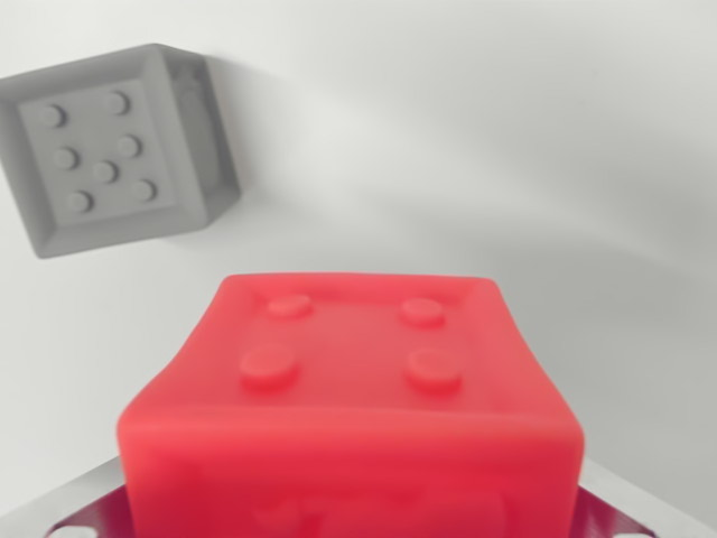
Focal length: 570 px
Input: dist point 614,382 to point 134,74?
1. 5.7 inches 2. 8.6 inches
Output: 2
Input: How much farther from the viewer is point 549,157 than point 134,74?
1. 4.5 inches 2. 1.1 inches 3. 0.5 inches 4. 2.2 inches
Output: 4
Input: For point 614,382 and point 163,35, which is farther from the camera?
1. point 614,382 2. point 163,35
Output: 1
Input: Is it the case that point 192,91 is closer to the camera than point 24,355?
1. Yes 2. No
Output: 1
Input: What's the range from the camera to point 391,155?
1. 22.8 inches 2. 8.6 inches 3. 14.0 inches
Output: 2
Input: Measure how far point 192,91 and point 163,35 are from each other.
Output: 1.4 inches
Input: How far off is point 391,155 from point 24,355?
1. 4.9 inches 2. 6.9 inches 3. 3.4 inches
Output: 2
